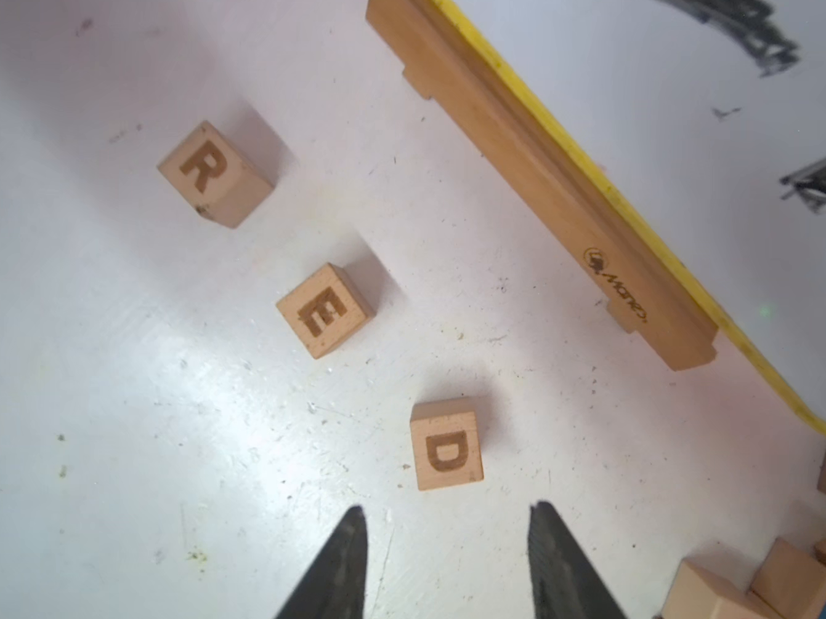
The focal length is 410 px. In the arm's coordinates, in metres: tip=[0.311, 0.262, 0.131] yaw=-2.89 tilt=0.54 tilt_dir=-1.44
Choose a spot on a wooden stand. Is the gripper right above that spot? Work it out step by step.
Wooden stand: at (446, 72)
Spot straight below the gripper: (443, 427)
Offset right in the picture: about -0.001 m
Offset up in the picture: about 0.138 m
Picture right, in the arm's axes = (cos(yaw), sin(yaw)) = (cos(-2.89), sin(-2.89)) = (-0.969, -0.249)
Picture up, in the arm's axes = (-sin(yaw), cos(yaw)) = (0.249, -0.969)
Move = offset right * picture right + offset up * picture up = -0.001 * (-0.969, -0.249) + 0.138 * (0.249, -0.969) = (0.035, -0.133) m
Goal = tip + move = (0.311, 0.262) + (0.035, -0.133) = (0.346, 0.129) m
Length of the move = sqrt(0.035^2 + (-0.133)^2) = 0.138 m
Lined up (within 0.02 m)? 0.138 >= 0.02, so no
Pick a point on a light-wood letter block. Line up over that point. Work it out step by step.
Light-wood letter block: at (323, 309)
Spot straight below the gripper: (443, 427)
Offset right in the picture: about -0.054 m
Offset up in the picture: about 0.049 m
Picture right, in the arm's axes = (cos(yaw), sin(yaw)) = (cos(-2.89), sin(-2.89)) = (-0.969, -0.249)
Picture up, in the arm's axes = (-sin(yaw), cos(yaw)) = (0.249, -0.969)
Move = offset right * picture right + offset up * picture up = -0.054 * (-0.969, -0.249) + 0.049 * (0.249, -0.969) = (0.065, -0.034) m
Goal = tip + move = (0.311, 0.262) + (0.065, -0.034) = (0.376, 0.228) m
Length of the move = sqrt(0.065^2 + (-0.034)^2) = 0.073 m
Lined up before moving (within 0.02 m)? 0.073 >= 0.02, so no
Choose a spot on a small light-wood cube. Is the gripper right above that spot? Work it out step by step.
Small light-wood cube: at (204, 167)
Spot straight below the gripper: (443, 427)
Offset right in the picture: about -0.108 m
Offset up in the picture: about 0.107 m
Picture right, in the arm's axes = (cos(yaw), sin(yaw)) = (cos(-2.89), sin(-2.89)) = (-0.969, -0.249)
Picture up, in the arm's axes = (-sin(yaw), cos(yaw)) = (0.249, -0.969)
Move = offset right * picture right + offset up * picture up = -0.108 * (-0.969, -0.249) + 0.107 * (0.249, -0.969) = (0.131, -0.077) m
Goal = tip + move = (0.311, 0.262) + (0.131, -0.077) = (0.442, 0.185) m
Length of the move = sqrt(0.131^2 + (-0.077)^2) = 0.152 m
Lined up (within 0.02 m)? 0.152 >= 0.02, so no
